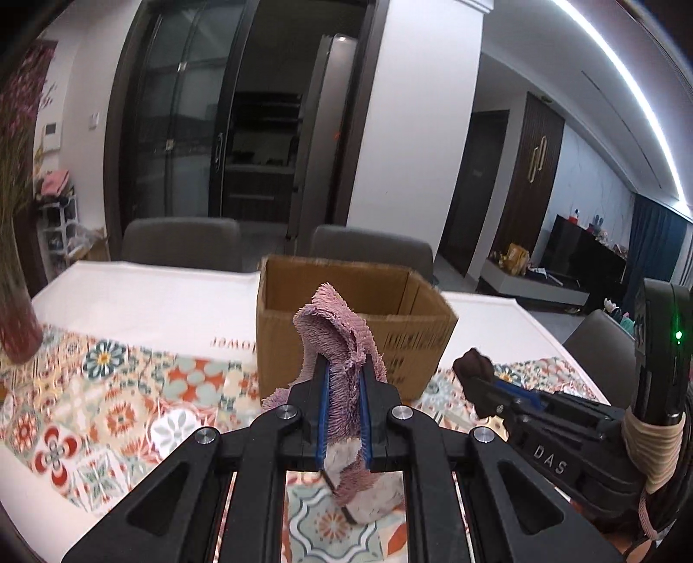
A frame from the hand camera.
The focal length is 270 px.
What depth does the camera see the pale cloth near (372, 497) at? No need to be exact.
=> approx. 21 cm
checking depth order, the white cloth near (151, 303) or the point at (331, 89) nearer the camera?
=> the white cloth near (151, 303)
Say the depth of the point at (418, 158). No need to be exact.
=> approx. 127 cm
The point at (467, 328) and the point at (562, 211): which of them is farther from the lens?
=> the point at (562, 211)
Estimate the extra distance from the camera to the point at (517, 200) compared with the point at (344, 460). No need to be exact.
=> approx. 193 cm
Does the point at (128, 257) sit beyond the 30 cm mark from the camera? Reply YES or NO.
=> YES
